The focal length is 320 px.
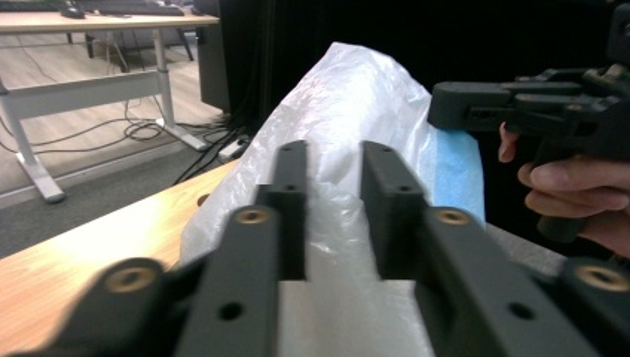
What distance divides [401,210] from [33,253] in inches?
21.75

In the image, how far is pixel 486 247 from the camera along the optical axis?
6.5 centimetres

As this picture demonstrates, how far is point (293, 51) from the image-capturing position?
1.600 metres

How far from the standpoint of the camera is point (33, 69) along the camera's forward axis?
8.895 feet

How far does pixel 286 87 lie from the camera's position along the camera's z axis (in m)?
1.675

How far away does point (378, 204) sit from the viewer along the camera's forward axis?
90 mm

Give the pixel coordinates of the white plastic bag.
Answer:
(349, 112)

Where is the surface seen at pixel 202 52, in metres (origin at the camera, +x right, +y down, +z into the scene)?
(-0.696, -0.780, 1.995)

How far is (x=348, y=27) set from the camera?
55.99 inches

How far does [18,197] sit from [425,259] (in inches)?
75.02

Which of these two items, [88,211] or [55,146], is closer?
[88,211]

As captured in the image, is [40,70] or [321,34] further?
[40,70]

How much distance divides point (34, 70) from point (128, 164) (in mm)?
1836

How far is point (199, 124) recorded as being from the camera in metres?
2.239

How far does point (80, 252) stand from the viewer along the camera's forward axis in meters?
0.452

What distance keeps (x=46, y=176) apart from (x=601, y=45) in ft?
7.088

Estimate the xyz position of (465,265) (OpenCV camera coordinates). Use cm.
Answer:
(2.8, 1.6, 6.1)

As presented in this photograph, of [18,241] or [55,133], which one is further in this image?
[55,133]
